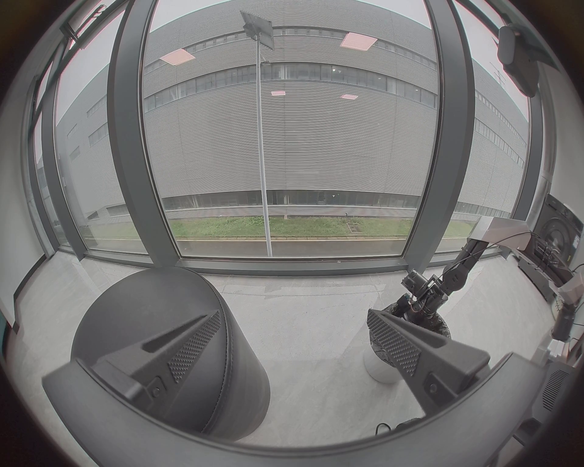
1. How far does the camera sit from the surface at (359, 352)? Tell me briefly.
The surface at (359, 352) lies at roughly 47.7 centimetres from the camera.
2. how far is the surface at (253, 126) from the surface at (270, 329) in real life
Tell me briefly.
The estimated distance from the surface at (253, 126) to the surface at (270, 329) is 80.2 centimetres.
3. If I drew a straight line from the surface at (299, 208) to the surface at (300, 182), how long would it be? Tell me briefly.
Going straight from the surface at (299, 208) to the surface at (300, 182) covers 12.2 centimetres.
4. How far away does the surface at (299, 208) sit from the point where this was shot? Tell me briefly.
The estimated depth of the surface at (299, 208) from the camera is 72.2 centimetres.
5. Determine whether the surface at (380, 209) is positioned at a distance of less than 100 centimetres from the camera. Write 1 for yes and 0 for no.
1
